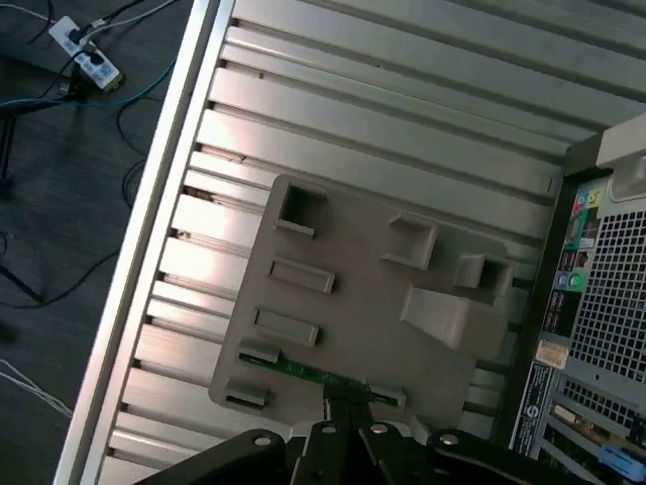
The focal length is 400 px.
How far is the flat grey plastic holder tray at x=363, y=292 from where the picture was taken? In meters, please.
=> 0.349 meters.
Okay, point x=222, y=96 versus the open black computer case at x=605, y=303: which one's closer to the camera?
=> The open black computer case at x=605, y=303.
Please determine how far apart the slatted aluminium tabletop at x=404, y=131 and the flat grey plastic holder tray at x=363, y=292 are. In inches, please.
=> 5.8 inches.
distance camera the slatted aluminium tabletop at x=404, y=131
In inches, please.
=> 14.2 inches.
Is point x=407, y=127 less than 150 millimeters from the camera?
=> No.
